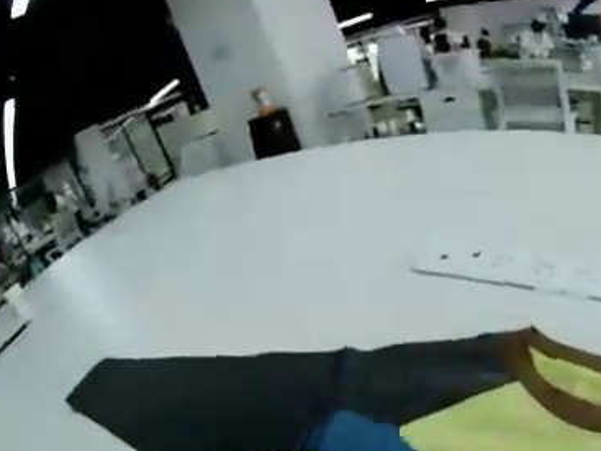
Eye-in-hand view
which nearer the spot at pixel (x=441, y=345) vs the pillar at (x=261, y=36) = spot at pixel (x=441, y=345)
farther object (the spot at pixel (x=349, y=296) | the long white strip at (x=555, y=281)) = spot at pixel (x=349, y=296)
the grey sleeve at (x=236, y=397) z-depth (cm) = 24.3
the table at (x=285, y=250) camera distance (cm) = 47.0
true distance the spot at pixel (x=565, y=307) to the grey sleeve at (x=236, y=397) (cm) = 27.5
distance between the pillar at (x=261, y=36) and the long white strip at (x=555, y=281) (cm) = 277.8
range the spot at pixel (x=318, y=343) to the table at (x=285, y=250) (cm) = 20.5
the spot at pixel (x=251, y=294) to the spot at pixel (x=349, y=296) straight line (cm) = 12.4
